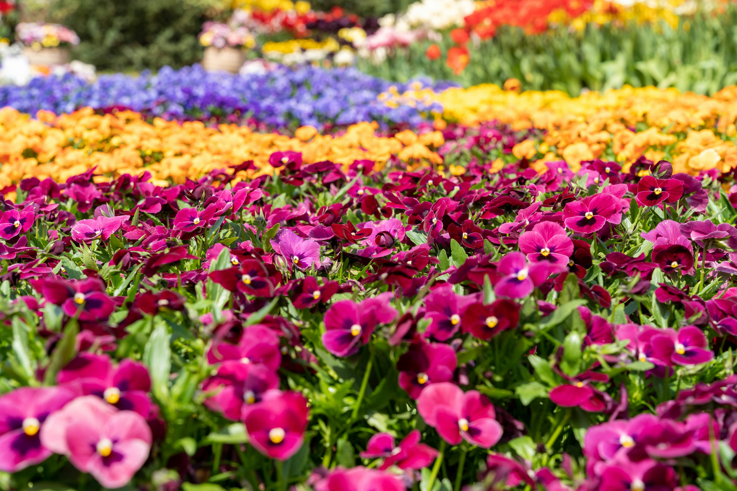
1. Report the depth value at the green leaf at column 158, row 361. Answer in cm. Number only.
52.3
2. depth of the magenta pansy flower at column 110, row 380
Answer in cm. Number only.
49.4
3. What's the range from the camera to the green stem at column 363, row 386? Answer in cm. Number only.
54.1
